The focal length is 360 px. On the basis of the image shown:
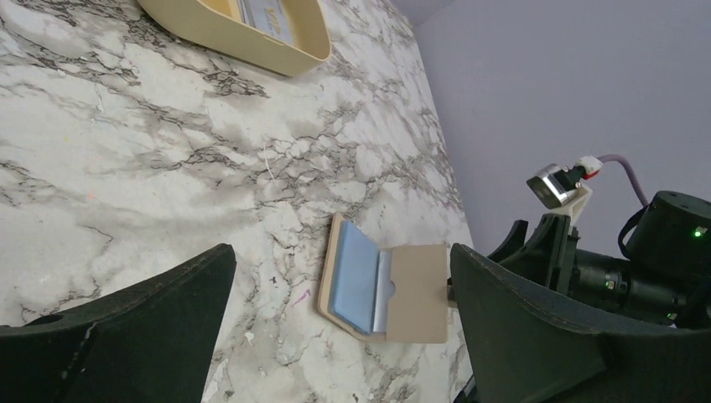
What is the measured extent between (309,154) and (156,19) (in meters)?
0.169

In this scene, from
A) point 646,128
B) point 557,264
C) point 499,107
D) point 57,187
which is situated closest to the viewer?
point 57,187

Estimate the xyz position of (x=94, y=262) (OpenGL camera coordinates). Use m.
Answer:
(-0.135, -0.029, -0.183)

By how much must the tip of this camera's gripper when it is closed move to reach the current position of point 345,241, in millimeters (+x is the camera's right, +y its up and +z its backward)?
(-6, -16, -207)

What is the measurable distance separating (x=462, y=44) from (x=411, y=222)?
1.707 feet

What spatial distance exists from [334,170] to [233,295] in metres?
0.188

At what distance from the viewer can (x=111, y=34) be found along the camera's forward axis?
0.734 feet

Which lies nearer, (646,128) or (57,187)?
(57,187)

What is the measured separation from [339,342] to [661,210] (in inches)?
11.84

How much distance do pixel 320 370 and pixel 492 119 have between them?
0.678 meters

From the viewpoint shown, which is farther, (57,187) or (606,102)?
(606,102)

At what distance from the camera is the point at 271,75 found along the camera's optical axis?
350mm

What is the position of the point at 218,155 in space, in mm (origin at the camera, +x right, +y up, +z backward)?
(-105, 37, -269)

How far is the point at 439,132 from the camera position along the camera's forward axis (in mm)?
805

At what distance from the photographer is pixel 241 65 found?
31.7 cm

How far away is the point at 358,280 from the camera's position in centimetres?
35.6

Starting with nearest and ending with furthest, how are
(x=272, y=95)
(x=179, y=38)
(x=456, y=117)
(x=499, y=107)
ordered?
(x=179, y=38)
(x=272, y=95)
(x=499, y=107)
(x=456, y=117)

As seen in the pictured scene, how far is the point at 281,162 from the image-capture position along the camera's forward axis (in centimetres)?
32.8

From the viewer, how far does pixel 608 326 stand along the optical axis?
65 millimetres

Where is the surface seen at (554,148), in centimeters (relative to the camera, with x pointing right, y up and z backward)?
(39.6, 11.6, -73.0)

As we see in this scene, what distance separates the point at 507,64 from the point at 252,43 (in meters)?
0.661

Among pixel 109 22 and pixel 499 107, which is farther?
pixel 499 107

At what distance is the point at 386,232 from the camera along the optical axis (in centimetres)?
45.8

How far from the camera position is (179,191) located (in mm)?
234

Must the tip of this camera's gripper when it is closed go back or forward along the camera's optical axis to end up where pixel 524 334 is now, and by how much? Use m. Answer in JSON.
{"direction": "back", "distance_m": 0.065}

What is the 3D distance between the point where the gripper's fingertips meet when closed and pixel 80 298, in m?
0.133

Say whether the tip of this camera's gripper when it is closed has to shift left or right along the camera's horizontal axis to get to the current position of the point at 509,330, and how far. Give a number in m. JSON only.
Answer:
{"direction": "right", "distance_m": 0.046}
